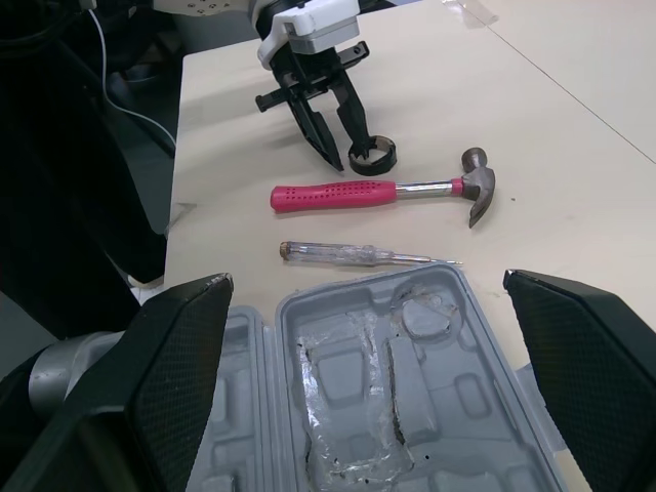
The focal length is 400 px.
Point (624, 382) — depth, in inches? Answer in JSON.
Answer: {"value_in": 2.4}
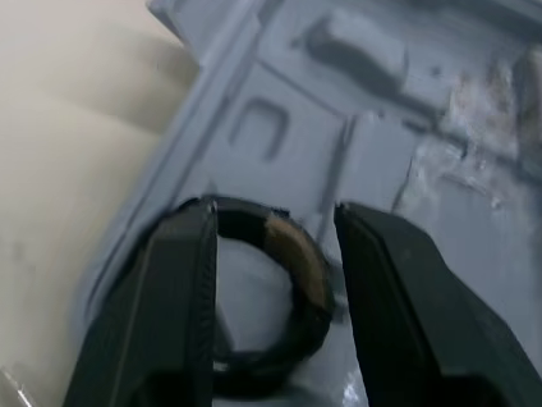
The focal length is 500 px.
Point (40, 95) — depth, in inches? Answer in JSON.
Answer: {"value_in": 5.7}
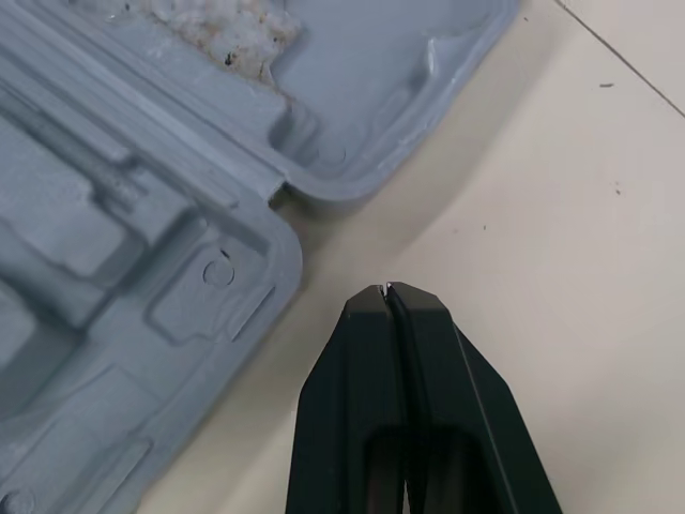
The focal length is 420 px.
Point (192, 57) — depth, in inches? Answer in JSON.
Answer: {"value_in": 4.5}
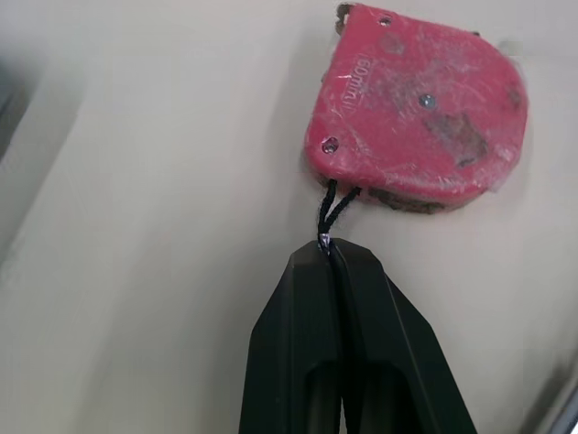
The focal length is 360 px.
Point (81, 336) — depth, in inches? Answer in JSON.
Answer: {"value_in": 3.9}
